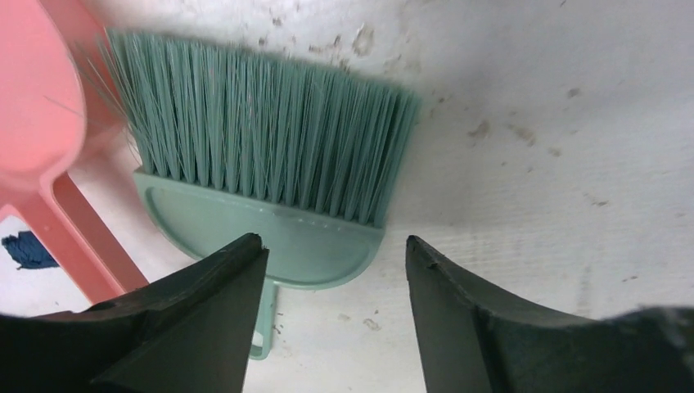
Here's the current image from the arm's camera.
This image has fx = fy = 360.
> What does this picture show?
A hand brush lies beside a dustpan on a pale, marked surface, with two dark gripper fingers reaching in from the bottom.
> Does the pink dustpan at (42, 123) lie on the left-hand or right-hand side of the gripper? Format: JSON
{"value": "left"}
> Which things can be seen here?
Brush, dustpan, gripper fingers, small dark blue object
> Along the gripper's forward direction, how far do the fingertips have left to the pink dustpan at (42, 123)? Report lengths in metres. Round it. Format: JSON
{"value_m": 0.05}
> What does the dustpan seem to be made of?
Plastic
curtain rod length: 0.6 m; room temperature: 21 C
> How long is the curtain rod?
0.6 m
